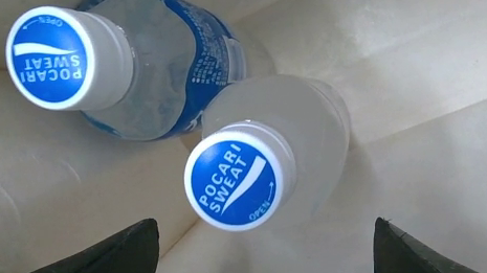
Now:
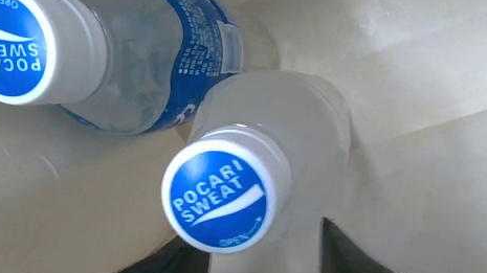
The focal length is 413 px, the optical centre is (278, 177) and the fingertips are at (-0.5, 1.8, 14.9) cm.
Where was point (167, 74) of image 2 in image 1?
[182, 83]
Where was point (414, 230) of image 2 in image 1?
[409, 215]
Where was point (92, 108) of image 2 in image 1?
[118, 115]
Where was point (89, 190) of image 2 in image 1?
[110, 195]
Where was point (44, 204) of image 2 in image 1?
[71, 205]
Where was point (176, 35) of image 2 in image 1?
[190, 47]
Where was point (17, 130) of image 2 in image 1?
[43, 139]
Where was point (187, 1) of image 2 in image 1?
[198, 18]
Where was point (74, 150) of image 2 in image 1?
[93, 157]
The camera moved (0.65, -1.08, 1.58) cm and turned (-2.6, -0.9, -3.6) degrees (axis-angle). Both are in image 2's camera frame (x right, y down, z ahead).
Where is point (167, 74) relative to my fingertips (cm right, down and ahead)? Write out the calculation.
Match in image 1: (182, 83)
Lens distortion: small
Corrected for the turn = (182, 83) rotated by (2.6, 0.9, 3.6) degrees = (194, 58)
Shift in x = 194 − 167 = 27 px
Pixels from centre = 194 − 278 = -84 px
Depth = (focal length × move right − pixels from centre × move ahead) ÷ shift = (413 × 0.65 − (-84) × 1.58) ÷ 27 = (268.45 − (-132.72)) ÷ 27 = 401.17 ÷ 27 = 14.9 cm
Right of the camera = (x − centre x) × depth ÷ focal length = (167 − 278) × 14.9 ÷ 413 = -4.0 cm
Down from the camera = (y − centre y) × depth ÷ focal length = (74 − 177) × 14.9 ÷ 413 = -3.7 cm
From the fingertips = (right, down, depth) − fingertips = (-4.0, -3.7, 14.9) − (-0.5, 1.8, 14.9) = (-3.5, -5.5, 0.0) cm
If I closed now, would that point be between the fingertips? no
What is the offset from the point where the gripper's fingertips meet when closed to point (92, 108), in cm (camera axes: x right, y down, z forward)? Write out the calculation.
Match in image 1: (118, 115)
Lens distortion: small
Corrected for the turn = (118, 115) rotated by (2.6, 0.9, 3.6) degrees = (129, 86)
Shift in x = 129 − 92 = 37 px
Pixels from centre = 129 − 278 = -149 px
Depth = (focal length × move right − pixels from centre × move ahead) ÷ shift = (413 × 0.65 − (-149) × 1.58) ÷ 37 = (268.45 − (-235.42)) ÷ 37 = 503.87 ÷ 37 = 13.6 cm
Right of the camera = (x − centre x) × depth ÷ focal length = (92 − 278) × 13.6 ÷ 413 = -6.1 cm
Down from the camera = (y − centre y) × depth ÷ focal length = (108 − 177) × 13.6 ÷ 413 = -2.3 cm
From the fingertips = (right, down, depth) − fingertips = (-6.1, -2.3, 13.6) − (-0.5, 1.8, 14.9) = (-5.6, -4.1, -1.3) cm
If I closed now, would that point be between the fingertips? no
